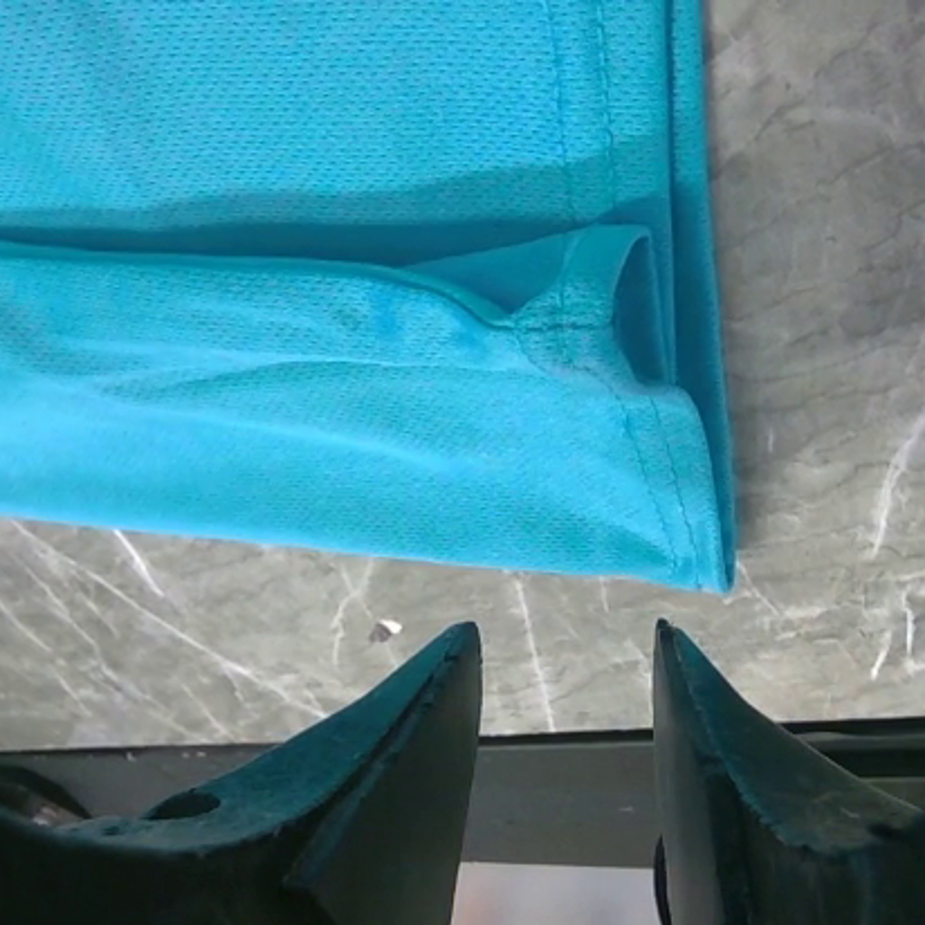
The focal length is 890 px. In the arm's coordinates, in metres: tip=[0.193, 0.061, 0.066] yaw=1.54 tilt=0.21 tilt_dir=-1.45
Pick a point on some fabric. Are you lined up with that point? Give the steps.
Fabric: pixel (335, 275)
Spot straight below the gripper: (620, 441)
Error right in the picture ≈ -0.048 m
Error up in the picture ≈ 0.040 m
Picture right, in the arm's axes = (cos(yaw), sin(yaw)) = (cos(1.54), sin(1.54)) = (0.031, 1.000)
Picture up, in the arm's axes = (-sin(yaw), cos(yaw)) = (-1.000, 0.031)
Move = error right · picture right + error up · picture up = -0.048 · (0.031, 1.000) + 0.040 · (-1.000, 0.031) = (-0.041, -0.047) m
Goal = tip + move = (0.193, 0.061) + (-0.041, -0.047) = (0.152, 0.014) m
Distance to move = √((-0.041)² + (-0.047)²) = 0.062 m
Lined up (within 0.02 m)? 0.062 ≥ 0.02, so no
